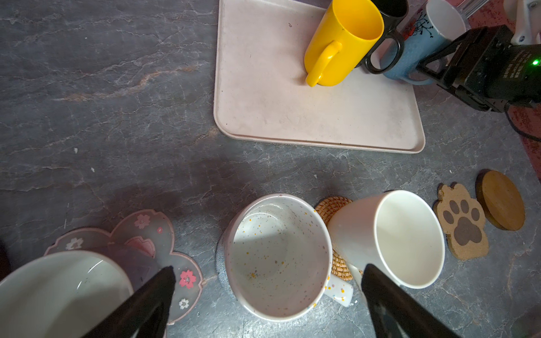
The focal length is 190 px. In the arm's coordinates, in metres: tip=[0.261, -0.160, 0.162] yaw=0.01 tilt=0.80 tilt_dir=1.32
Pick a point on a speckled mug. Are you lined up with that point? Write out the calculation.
Speckled mug: pixel (277, 240)
Spot straight below the gripper: (236, 251)
Error right in the picture ≈ 0.050 m
Error up in the picture ≈ 0.010 m
Picture right, in the arm's axes = (cos(yaw), sin(yaw)) = (cos(0.01), sin(0.01)) = (1.000, 0.010)
Picture up, in the arm's axes = (-sin(yaw), cos(yaw)) = (-0.010, 1.000)
Move = error right × picture right + error up × picture up = 0.050 × (1.000, 0.010) + 0.010 × (-0.010, 1.000) = (0.050, 0.011) m
Target = tip + move = (0.261, -0.160) + (0.050, 0.011) = (0.311, -0.149) m
Distance to move = √(0.050² + 0.011²) = 0.051 m
Lined up (within 0.02 m)? 0.051 ≥ 0.02, so no
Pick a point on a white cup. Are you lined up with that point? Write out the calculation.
White cup: pixel (384, 230)
Spot straight below the gripper: (236, 251)
Error right in the picture ≈ 0.184 m
Error up in the picture ≈ 0.020 m
Picture right, in the arm's axes = (cos(yaw), sin(yaw)) = (cos(0.01), sin(0.01)) = (1.000, 0.010)
Picture up, in the arm's axes = (-sin(yaw), cos(yaw)) = (-0.010, 1.000)
Move = error right × picture right + error up × picture up = 0.184 × (1.000, 0.010) + 0.020 × (-0.010, 1.000) = (0.184, 0.022) m
Target = tip + move = (0.261, -0.160) + (0.184, 0.022) = (0.445, -0.138) m
Distance to move = √(0.184² + 0.022²) = 0.185 m
Lined up (within 0.02 m)? 0.185 ≥ 0.02, so no
